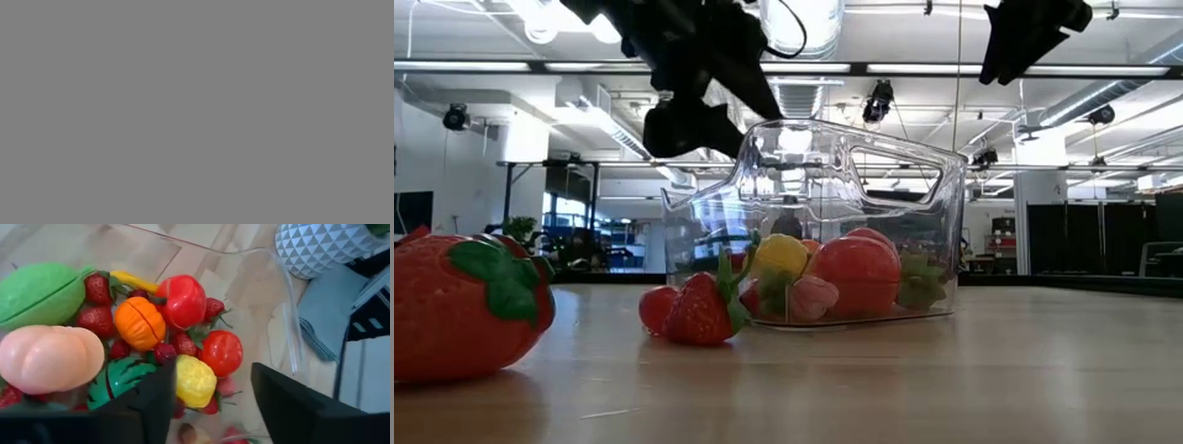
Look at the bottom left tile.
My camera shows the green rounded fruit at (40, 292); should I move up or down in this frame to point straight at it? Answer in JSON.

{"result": "up"}

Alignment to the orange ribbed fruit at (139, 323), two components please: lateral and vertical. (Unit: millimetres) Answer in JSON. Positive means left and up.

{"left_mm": 60, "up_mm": 7}

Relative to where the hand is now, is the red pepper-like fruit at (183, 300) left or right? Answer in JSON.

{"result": "left"}

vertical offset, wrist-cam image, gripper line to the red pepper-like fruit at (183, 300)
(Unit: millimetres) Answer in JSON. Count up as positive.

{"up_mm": 22}

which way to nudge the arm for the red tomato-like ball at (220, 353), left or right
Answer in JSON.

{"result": "right"}

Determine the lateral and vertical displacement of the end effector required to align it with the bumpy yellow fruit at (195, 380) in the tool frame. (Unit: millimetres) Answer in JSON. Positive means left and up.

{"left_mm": 12, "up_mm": -49}

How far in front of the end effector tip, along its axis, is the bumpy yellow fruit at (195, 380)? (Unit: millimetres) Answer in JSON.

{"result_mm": 67}

